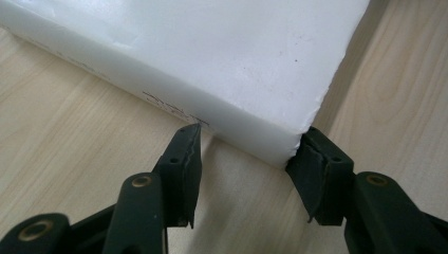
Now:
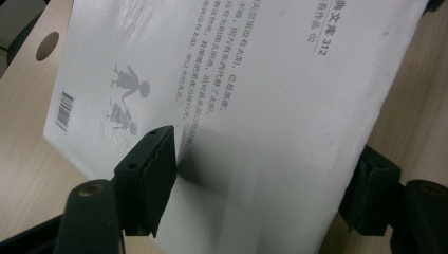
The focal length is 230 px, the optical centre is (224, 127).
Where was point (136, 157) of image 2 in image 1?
on the gripper
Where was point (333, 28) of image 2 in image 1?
out of view
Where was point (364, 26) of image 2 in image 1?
out of view
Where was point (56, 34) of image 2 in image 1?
out of view
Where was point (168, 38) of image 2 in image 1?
out of view
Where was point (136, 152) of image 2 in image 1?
on the gripper
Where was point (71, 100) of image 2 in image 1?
out of view
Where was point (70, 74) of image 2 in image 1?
out of view
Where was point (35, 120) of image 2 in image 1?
out of view
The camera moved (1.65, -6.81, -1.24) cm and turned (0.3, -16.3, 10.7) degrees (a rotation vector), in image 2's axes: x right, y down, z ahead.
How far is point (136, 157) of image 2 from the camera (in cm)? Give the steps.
Match in image 1: it moves with the camera, so can't triangulate
Depth ~ 7.2 cm
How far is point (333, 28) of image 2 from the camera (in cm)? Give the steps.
Match in image 1: out of view, so can't triangulate
Depth ~ 6.9 cm
